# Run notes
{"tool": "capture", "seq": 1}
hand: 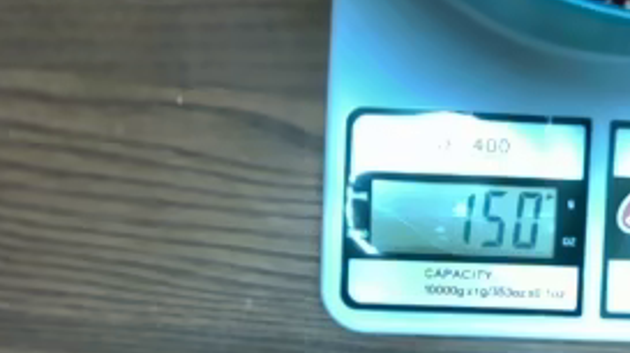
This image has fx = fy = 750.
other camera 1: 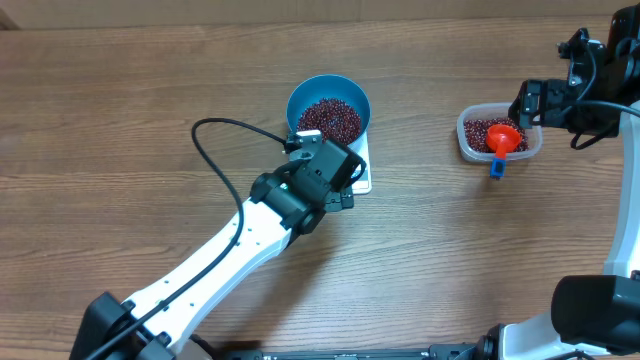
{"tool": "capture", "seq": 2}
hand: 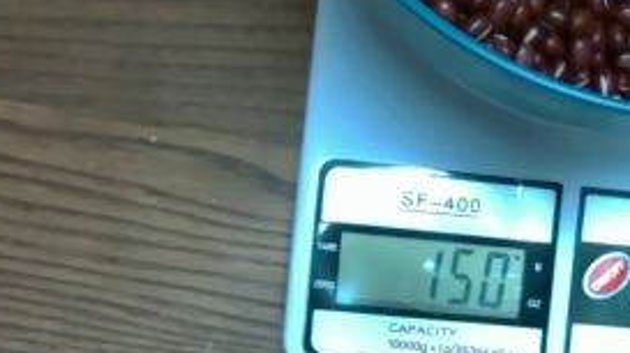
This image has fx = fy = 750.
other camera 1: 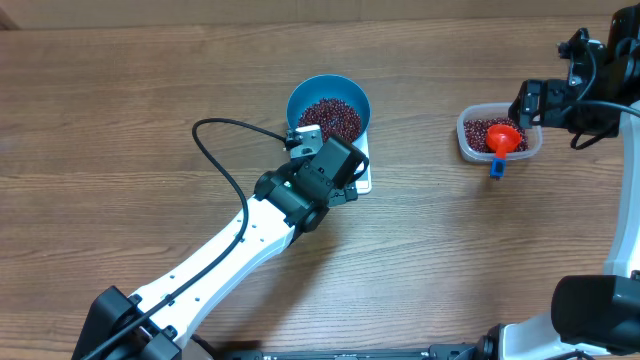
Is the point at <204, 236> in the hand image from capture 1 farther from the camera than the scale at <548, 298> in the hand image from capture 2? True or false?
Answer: True
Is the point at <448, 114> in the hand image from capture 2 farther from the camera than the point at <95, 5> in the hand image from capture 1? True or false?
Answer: False
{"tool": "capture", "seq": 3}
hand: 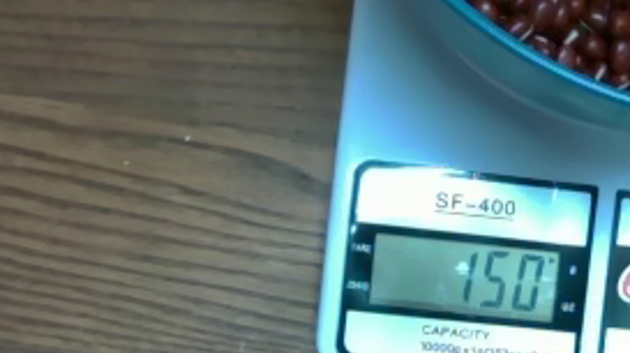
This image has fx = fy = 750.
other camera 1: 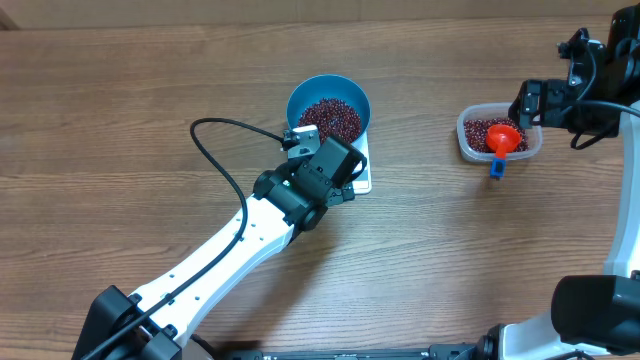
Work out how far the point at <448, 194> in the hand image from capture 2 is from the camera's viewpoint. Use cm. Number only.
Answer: 20.9
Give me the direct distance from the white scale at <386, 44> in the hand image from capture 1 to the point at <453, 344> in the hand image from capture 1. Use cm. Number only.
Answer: 8.9
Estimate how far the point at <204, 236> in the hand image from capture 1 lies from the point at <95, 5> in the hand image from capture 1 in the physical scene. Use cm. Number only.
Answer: 7.8
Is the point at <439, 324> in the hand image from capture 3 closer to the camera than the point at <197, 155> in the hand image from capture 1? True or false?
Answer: True
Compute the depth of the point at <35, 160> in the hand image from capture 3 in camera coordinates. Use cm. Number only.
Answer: 24.4
